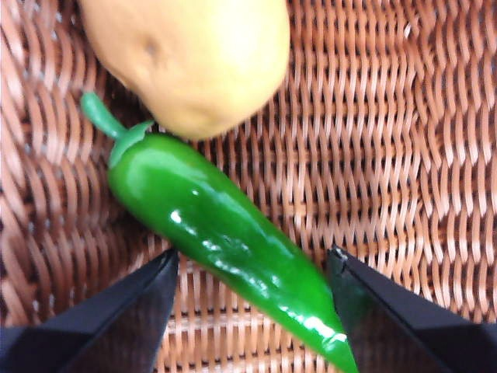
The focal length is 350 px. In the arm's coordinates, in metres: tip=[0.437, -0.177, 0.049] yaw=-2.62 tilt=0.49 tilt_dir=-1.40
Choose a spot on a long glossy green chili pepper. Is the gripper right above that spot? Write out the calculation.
Long glossy green chili pepper: at (222, 237)
Where the gripper would land: (254, 258)
Gap right in the picture ≈ -0.013 m
Gap up in the picture ≈ 0.007 m
Picture right, in the arm's axes = (cos(yaw), sin(yaw)) = (cos(-2.62), sin(-2.62)) = (-0.867, -0.498)
Picture up, in the arm's axes = (-sin(yaw), cos(yaw)) = (0.498, -0.867)
Move = gap right · picture right + gap up · picture up = -0.013 · (-0.867, -0.498) + 0.007 · (0.498, -0.867) = (0.015, 0.000) m
Goal = tip + move = (0.437, -0.177) + (0.015, 0.000) = (0.452, -0.177) m
Distance to move = √(0.015² + 0.000²) = 0.015 m
Lined up (within 0.02 m)? 0.015 < 0.02, so yes
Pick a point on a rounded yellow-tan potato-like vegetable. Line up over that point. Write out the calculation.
Rounded yellow-tan potato-like vegetable: at (185, 58)
Where the gripper would land: (254, 258)
Gap right in the picture ≈ -0.025 m
Gap up in the picture ≈ 0.058 m
Picture right, in the arm's axes = (cos(yaw), sin(yaw)) = (cos(-2.62), sin(-2.62)) = (-0.867, -0.498)
Picture up, in the arm's axes = (-sin(yaw), cos(yaw)) = (0.498, -0.867)
Move = gap right · picture right + gap up · picture up = -0.025 · (-0.867, -0.498) + 0.058 · (0.498, -0.867) = (0.051, -0.038) m
Goal = tip + move = (0.437, -0.177) + (0.051, -0.038) = (0.488, -0.215) m
Distance to move = √(0.051² + (-0.038)²) = 0.064 m
Lined up to begin with (within 0.02 m)? 0.064 ≥ 0.02, so no
